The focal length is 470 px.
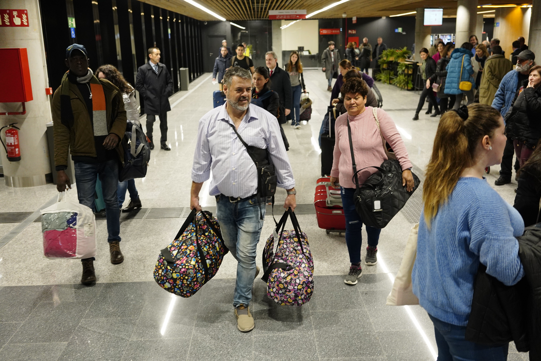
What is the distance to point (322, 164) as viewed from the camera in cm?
609

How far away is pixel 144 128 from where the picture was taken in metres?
10.5

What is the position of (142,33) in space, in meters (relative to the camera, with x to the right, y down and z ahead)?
(-3.85, -4.43, 14.21)

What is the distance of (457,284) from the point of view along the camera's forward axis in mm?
1691

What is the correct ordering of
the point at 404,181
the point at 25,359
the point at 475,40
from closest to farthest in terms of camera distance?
1. the point at 25,359
2. the point at 404,181
3. the point at 475,40

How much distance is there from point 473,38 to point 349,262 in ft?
41.5

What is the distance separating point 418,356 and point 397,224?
2178 millimetres

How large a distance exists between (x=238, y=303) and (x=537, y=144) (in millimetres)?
3453

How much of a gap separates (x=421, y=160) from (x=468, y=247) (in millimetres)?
5888

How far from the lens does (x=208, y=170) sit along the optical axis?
3107 millimetres

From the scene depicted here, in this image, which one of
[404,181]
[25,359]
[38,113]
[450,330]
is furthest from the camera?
[38,113]

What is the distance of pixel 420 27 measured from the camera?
23.2m

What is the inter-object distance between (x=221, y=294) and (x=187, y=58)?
21543mm

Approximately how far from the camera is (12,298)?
3521 mm

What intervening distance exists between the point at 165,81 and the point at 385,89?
39.0 ft

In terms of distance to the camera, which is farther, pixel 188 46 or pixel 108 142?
pixel 188 46

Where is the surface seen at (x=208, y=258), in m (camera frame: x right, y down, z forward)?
(-0.40, 0.50, 3.05)

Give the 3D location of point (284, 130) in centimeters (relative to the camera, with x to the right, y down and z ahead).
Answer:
(30, -108, 1013)

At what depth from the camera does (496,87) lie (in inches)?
323

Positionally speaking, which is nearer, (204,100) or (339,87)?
(339,87)

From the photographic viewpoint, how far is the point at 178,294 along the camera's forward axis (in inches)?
117

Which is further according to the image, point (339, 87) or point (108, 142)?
point (339, 87)

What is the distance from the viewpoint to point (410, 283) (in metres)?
2.07
